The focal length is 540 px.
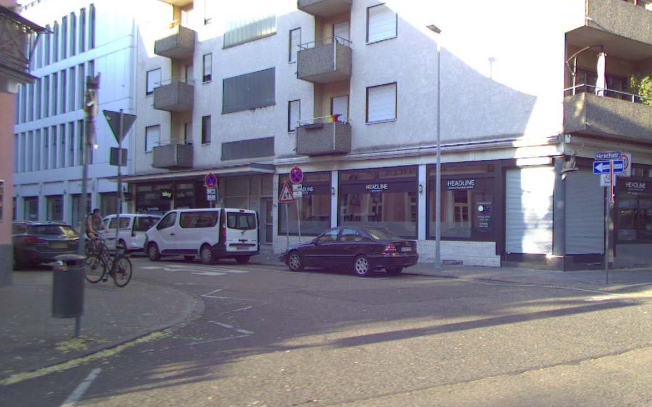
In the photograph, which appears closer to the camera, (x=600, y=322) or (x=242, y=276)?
(x=600, y=322)

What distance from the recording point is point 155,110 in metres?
31.1

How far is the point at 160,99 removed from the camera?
95.2 ft

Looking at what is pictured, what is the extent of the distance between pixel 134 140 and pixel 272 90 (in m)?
11.3

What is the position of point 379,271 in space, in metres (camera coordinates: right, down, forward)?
(1.65, 1.99, 16.52)

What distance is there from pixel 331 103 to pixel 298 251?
8.18 metres

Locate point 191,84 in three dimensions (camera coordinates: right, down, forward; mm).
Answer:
(-6763, -5840, 28945)

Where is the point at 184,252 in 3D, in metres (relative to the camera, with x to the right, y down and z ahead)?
(-5.13, 1.76, 20.75)

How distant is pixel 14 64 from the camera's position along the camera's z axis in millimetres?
12363

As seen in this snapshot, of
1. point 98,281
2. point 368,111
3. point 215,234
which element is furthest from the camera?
point 368,111

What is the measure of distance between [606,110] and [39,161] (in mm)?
37328

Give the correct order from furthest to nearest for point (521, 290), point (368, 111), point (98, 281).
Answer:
point (368, 111)
point (98, 281)
point (521, 290)

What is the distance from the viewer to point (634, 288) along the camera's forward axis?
1202cm

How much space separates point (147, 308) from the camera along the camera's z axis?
965 cm

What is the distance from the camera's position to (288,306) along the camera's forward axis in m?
9.81

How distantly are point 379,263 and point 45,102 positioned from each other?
33081mm

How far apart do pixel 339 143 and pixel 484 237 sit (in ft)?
22.6

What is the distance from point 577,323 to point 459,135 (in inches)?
448

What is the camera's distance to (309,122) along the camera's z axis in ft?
70.4

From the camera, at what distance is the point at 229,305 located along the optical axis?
33.8ft

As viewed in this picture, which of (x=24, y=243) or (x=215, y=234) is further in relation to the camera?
(x=215, y=234)

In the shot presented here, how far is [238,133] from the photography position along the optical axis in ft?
86.3

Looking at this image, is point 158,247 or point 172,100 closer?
point 158,247
